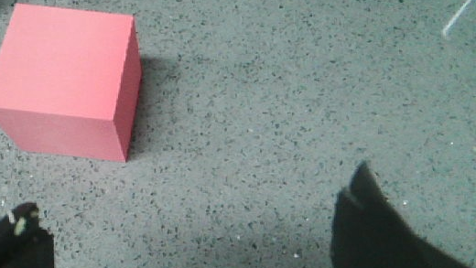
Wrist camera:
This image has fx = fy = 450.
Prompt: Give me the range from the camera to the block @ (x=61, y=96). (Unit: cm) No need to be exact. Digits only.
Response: 21

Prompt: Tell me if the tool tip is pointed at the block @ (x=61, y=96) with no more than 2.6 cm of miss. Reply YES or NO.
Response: NO

